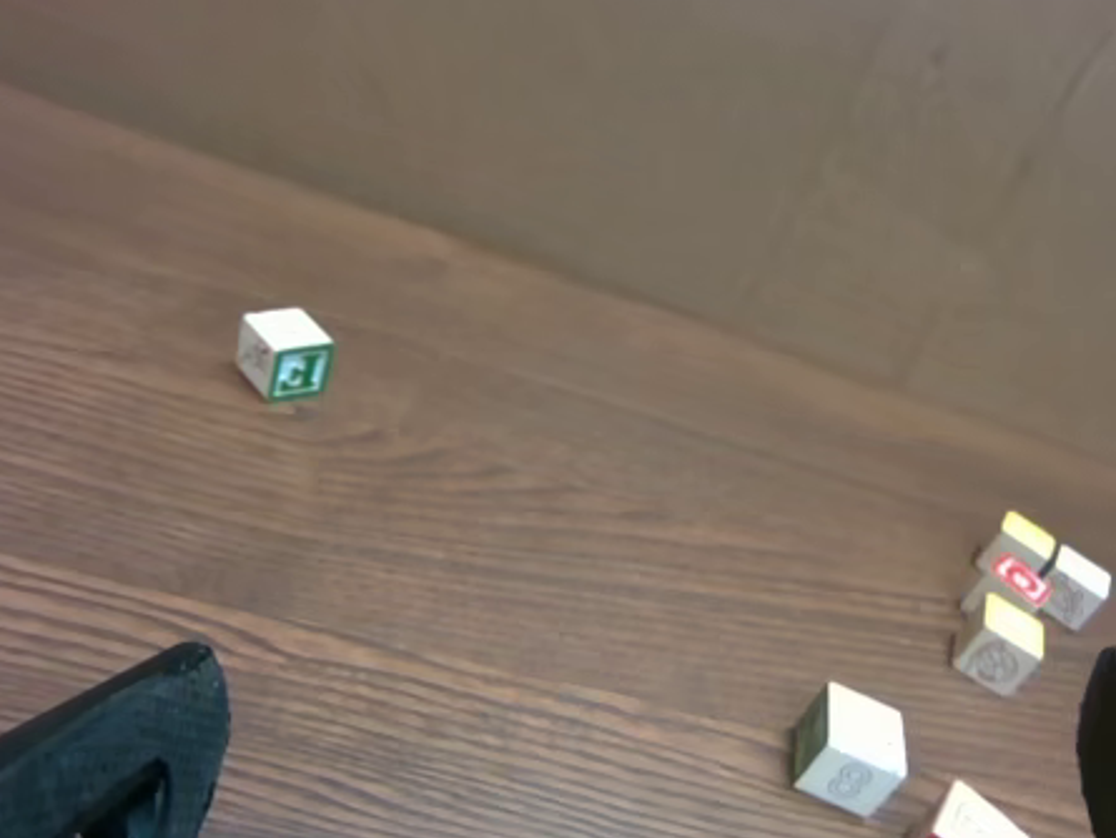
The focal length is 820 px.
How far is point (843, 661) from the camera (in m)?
0.371
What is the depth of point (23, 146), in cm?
47.7
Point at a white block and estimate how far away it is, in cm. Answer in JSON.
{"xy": [999, 651], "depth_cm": 38.2}
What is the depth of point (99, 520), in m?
0.285
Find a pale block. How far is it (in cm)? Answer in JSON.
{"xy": [1082, 585], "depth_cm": 45.1}
